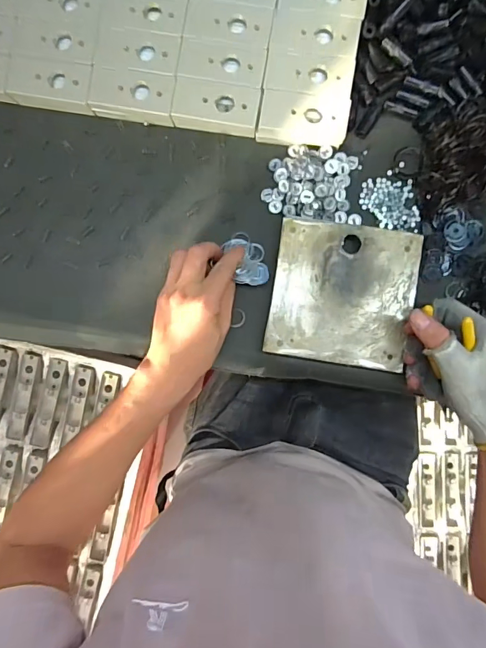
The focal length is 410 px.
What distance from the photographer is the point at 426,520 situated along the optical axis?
853 millimetres

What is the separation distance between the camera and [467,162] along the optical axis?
44.0cm

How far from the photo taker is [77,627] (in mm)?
320

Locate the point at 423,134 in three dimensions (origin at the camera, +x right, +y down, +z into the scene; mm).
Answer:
(199, -209, 452)

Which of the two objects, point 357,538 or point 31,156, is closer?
point 357,538

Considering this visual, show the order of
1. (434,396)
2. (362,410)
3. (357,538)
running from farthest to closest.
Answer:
(362,410) → (434,396) → (357,538)

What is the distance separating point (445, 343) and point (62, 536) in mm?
404

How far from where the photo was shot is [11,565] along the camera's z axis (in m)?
0.38

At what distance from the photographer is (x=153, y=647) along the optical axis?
0.830ft

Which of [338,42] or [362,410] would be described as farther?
[362,410]

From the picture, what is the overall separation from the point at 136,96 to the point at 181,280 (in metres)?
0.22

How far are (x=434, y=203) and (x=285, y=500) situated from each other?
0.35 metres

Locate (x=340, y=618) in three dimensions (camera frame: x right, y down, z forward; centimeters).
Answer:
(6.2, 18.6, 25.8)

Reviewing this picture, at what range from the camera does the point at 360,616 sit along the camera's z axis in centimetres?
26.4

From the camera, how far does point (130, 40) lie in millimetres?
445

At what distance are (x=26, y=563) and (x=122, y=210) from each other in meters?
0.37

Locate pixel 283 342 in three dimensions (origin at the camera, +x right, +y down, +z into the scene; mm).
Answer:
(43, 19, 441)

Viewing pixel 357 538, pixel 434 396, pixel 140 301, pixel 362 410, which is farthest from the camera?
pixel 362 410

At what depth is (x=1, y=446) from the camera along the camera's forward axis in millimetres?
714

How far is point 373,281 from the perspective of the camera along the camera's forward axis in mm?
437

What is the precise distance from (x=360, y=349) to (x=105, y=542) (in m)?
0.57

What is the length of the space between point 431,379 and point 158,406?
0.923 feet

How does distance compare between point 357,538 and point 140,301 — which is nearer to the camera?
point 357,538
